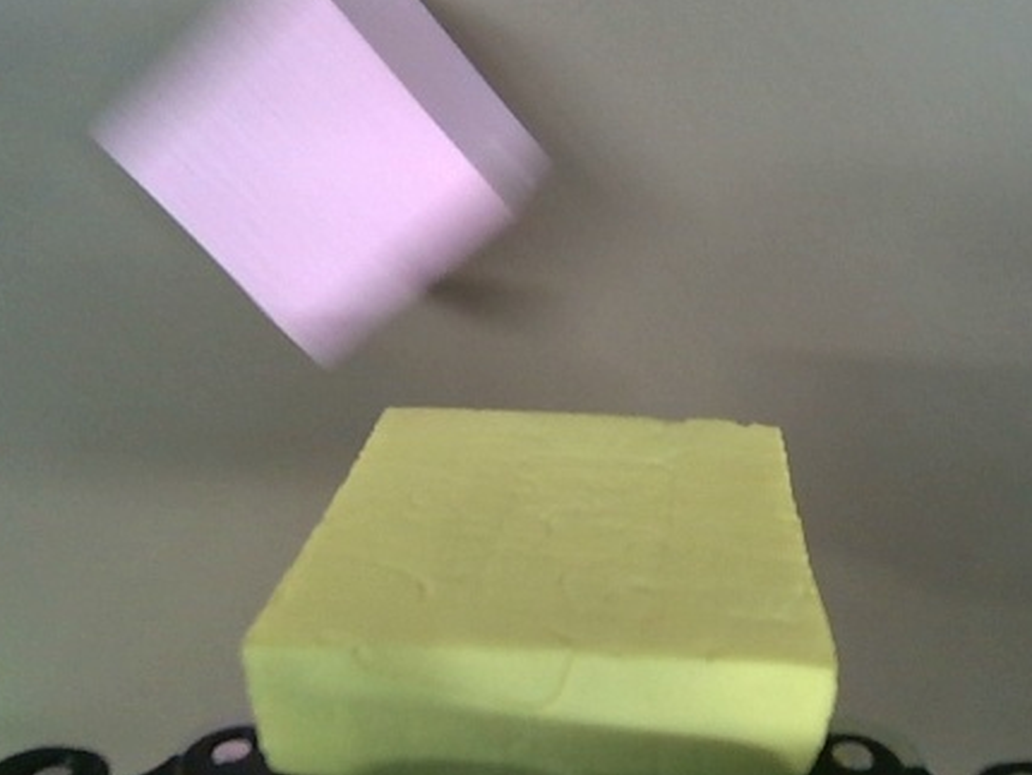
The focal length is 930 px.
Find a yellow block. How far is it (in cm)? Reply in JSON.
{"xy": [541, 673], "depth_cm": 10.7}
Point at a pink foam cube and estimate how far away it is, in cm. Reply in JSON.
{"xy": [318, 133], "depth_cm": 19.3}
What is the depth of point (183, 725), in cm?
33.7
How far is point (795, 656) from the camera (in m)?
0.105
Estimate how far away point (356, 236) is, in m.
0.201
